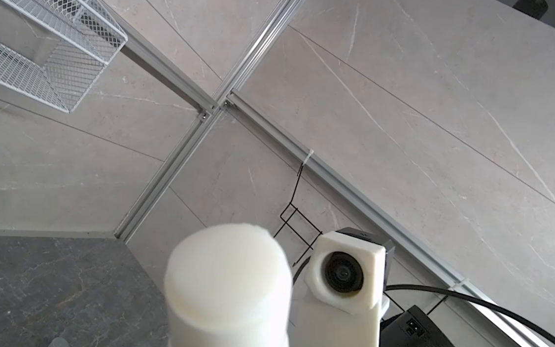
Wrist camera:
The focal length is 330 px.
Compare pixel (338, 327) with pixel (65, 16): which one is closer to the camera?
1: pixel (338, 327)
2: pixel (65, 16)
Answer: 1
How much extra depth does pixel (429, 73) have over pixel (62, 329)?
1: 28.8 centimeters
2: 46.8 centimeters
Answer: 1
Taking pixel (94, 70) as the reference, how far behind it is pixel (511, 57) in depth?
1: 31.0 centimeters
2: 55.6 centimeters
Answer: 1
